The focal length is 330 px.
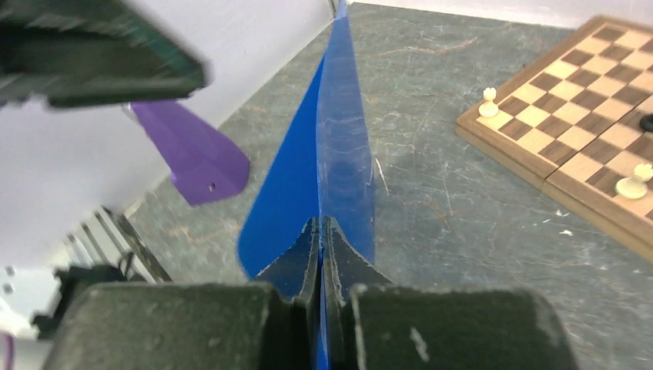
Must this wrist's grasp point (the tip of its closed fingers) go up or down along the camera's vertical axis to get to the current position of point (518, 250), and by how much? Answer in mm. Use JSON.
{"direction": "down", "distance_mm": 55}

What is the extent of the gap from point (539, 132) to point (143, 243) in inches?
24.53

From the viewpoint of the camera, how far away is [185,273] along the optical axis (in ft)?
1.638

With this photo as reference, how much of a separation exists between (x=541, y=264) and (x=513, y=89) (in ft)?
0.829

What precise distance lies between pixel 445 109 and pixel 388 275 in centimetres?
28.2

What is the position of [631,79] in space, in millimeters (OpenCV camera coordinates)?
(390, -136, 420)

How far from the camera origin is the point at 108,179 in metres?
0.640

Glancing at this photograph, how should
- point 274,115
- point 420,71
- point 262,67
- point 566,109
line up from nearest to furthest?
1. point 566,109
2. point 420,71
3. point 274,115
4. point 262,67

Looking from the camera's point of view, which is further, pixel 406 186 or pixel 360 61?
pixel 360 61

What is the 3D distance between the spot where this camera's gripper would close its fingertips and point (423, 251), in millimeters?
289

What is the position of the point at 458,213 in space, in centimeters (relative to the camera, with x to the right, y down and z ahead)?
(16.9, 3.4, 41.9)

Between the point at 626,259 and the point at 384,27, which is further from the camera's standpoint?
the point at 384,27

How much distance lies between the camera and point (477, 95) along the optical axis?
1.694ft

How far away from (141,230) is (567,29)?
2.607 ft

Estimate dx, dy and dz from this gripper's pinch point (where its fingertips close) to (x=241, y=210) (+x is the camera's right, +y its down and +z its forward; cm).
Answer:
(-13.3, 2.1, 38.5)

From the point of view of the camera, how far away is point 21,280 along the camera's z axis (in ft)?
1.071

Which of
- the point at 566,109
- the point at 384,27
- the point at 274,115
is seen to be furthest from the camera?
the point at 384,27

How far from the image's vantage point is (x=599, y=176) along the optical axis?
364 millimetres

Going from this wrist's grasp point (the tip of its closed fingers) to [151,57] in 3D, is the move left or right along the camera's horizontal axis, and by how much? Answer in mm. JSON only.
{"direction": "left", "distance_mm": 79}

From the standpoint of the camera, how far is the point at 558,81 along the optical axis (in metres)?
0.452

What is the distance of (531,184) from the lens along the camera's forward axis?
1.333ft

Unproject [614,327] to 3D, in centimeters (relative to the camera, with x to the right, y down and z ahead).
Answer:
(27.0, 13.1, 30.7)

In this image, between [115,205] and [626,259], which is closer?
[626,259]

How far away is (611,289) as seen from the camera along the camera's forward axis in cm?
32.4

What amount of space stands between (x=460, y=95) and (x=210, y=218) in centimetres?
44.9

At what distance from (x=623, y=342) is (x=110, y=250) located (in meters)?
0.702

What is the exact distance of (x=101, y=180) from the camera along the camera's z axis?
2.075ft
